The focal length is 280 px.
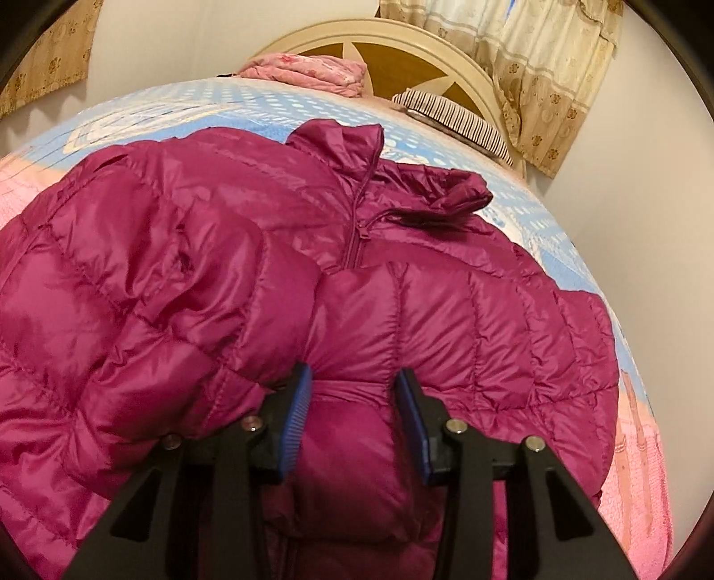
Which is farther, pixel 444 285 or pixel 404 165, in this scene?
pixel 404 165

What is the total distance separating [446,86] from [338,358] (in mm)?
1648

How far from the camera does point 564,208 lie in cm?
133.5

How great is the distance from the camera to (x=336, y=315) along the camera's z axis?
120 mm

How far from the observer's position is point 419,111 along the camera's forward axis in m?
1.00

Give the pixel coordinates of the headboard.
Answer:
[401,45]

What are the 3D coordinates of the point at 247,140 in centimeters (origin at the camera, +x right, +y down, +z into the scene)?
(-8.5, -13.8, 19.1)

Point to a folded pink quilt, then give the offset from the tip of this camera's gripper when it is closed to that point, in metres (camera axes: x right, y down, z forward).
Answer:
[308,72], offset (-0.174, -1.038, 0.729)

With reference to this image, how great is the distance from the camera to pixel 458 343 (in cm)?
13.0

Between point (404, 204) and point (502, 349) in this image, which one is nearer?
point (502, 349)

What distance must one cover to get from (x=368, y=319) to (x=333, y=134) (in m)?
0.19

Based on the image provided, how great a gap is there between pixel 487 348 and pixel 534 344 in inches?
1.78

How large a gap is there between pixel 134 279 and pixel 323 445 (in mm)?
90

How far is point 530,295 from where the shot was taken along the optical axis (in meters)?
0.17

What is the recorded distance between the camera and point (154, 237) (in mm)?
86

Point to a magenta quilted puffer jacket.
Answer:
[222,277]

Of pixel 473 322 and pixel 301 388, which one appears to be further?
pixel 473 322

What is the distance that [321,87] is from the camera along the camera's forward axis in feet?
2.88

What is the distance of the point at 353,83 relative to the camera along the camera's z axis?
0.97m

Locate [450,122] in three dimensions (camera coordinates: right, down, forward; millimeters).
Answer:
(470, -834, 994)
